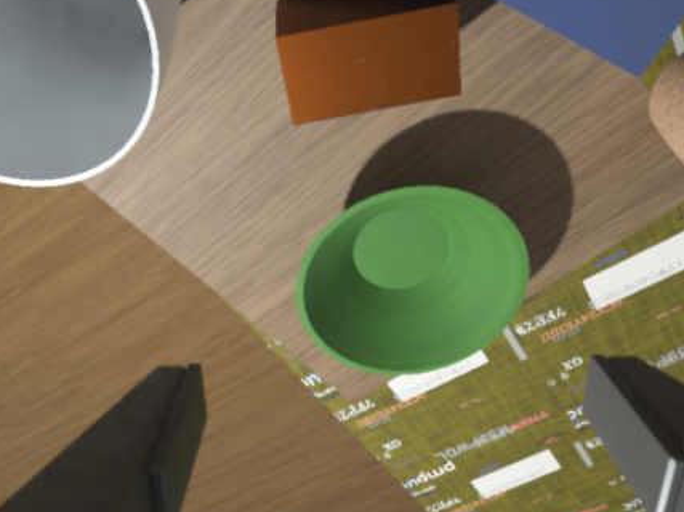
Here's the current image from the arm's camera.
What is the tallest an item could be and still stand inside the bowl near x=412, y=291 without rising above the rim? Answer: 0.042 meters
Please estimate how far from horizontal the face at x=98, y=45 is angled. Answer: 80°
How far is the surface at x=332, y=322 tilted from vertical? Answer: 37°
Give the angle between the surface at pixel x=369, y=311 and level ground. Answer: 52°
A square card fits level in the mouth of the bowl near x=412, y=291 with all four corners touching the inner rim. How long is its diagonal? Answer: 0.123 meters
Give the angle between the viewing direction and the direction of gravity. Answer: 34°
